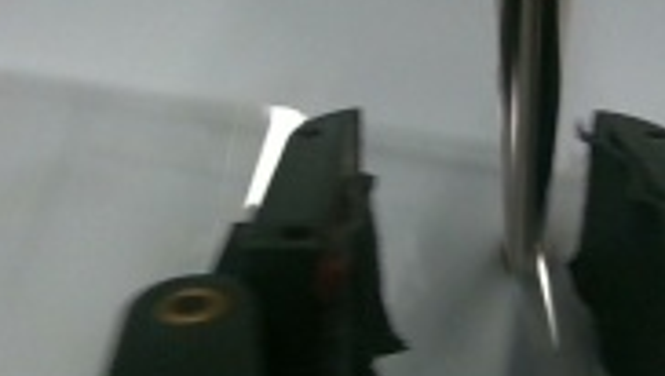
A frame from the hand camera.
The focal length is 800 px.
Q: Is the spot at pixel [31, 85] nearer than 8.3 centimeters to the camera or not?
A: No.
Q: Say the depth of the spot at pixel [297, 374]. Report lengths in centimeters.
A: 7.8 centimeters.
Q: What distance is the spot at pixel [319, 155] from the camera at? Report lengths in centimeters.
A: 9.0 centimeters.
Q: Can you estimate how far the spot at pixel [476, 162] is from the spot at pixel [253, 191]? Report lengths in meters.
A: 0.039 meters.
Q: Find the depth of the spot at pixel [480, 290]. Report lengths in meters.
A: 0.114 meters.
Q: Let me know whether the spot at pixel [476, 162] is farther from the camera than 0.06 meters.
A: Yes.
